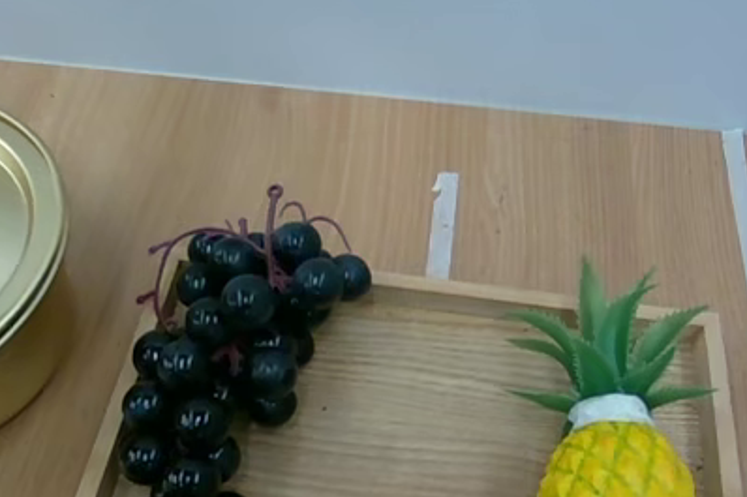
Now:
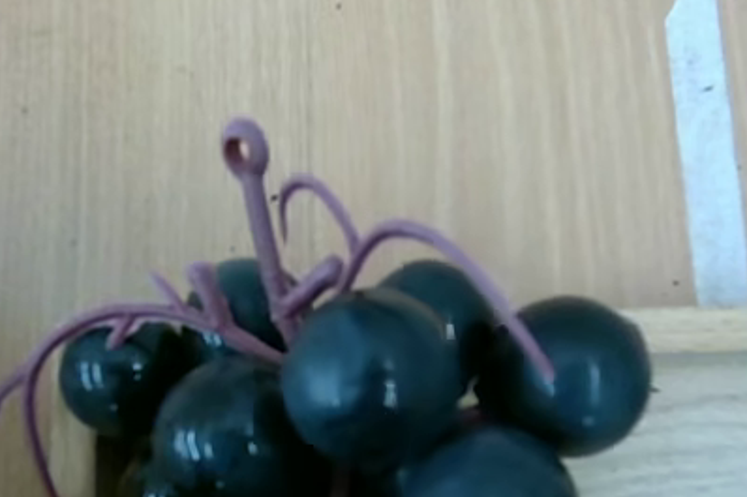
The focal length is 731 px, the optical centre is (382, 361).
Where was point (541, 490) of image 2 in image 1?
[306, 264]
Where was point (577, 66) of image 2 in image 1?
[395, 211]
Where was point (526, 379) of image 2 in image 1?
[313, 245]
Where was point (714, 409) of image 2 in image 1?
[413, 323]
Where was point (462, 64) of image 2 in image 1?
[349, 204]
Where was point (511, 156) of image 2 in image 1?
[360, 236]
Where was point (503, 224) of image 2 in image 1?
hidden
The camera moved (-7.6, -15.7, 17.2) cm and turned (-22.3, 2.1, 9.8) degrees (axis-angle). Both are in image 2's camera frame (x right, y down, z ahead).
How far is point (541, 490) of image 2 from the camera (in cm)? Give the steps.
Match in image 1: (306, 264)
Lens distortion: small
Without the rotation = (306, 264) rotated by (22.3, -2.1, -9.8) degrees = (222, -38)
Shift in y = -38 - 490 = -528 px
Pixels from centre = -38 - 361 = -399 px
Depth = (focal length × move down - pixels from centre × move ahead) / shift = (731 × (-15.7) - (-399) × 17.2) / (-528) = (-11476.7 - (-6862.8)) / (-528) = -4613.9 / (-528) = 8.7 cm
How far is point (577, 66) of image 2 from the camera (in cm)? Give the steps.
Match in image 1: (395, 211)
Lens distortion: small
Without the rotation = (395, 211) rotated by (22.3, -2.1, -9.8) degrees = (310, -126)
Shift in x = 310 - 577 = -267 px
Pixels from centre = 310 - 382 = -72 px
Depth = (focal length × move right - pixels from centre × move ahead) / shift = (731 × (-7.6) - (-72) × 17.2) / (-267) = (-5555.6 - (-1238.4)) / (-267) = -4317.2 / (-267) = 16.2 cm
